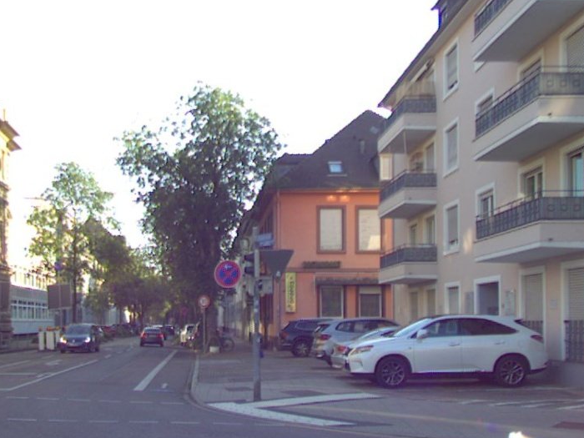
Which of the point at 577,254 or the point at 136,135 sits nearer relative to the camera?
the point at 577,254

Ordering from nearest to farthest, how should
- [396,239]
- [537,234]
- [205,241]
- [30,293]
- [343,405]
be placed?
[343,405] → [537,234] → [396,239] → [205,241] → [30,293]

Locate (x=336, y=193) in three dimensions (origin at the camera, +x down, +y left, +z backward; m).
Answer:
(-1.21, -2.20, -44.63)

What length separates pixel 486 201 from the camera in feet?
88.4

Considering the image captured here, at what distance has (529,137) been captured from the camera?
21.0 m

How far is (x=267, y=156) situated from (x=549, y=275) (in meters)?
20.5

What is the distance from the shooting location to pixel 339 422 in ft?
45.7

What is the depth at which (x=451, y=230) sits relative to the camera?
29.9 m

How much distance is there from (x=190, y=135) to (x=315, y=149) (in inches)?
367

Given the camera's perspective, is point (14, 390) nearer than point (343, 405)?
No

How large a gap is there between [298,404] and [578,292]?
753 centimetres

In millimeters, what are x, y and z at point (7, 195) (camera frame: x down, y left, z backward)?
(-2028, 23930, -67887)

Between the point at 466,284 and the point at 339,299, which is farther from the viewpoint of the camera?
the point at 339,299

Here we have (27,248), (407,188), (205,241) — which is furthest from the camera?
(27,248)

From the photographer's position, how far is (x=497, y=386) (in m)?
19.7

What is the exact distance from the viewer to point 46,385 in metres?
21.4

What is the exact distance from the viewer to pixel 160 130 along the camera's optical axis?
41.9 meters

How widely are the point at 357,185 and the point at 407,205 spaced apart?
1219cm

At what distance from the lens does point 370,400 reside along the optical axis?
54.8 feet

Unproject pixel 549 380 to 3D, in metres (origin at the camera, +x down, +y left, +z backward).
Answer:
(3.82, -6.09, -20.79)

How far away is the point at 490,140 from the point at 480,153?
85 cm

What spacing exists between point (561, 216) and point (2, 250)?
5142cm

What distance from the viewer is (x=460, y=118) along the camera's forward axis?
2896 cm
